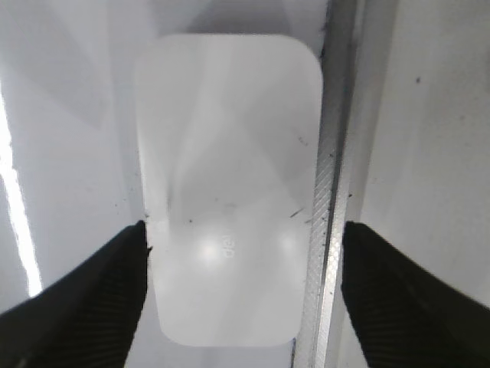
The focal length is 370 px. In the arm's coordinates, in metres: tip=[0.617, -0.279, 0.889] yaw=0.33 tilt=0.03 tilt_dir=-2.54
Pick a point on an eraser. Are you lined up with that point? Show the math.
Eraser: at (230, 208)
Spot straight below the gripper: (243, 221)
Gap right in the image ≈ -0.004 m
Gap up in the image ≈ 0.006 m
Image right, in the arm's axes = (cos(yaw), sin(yaw)) = (cos(0.33), sin(0.33)) = (0.946, 0.324)
Image up, in the arm's axes = (-sin(yaw), cos(yaw)) = (-0.324, 0.946)
Move = gap right × image right + gap up × image up = -0.004 × (0.946, 0.324) + 0.006 × (-0.324, 0.946) = (-0.006, 0.004) m
New position = tip + move = (0.617, -0.279) + (-0.006, 0.004) = (0.611, -0.275) m
Length of the move = √((-0.006)² + 0.004²) = 0.007 m
Lined up (within 0.02 m)? 0.007 < 0.02, so yes
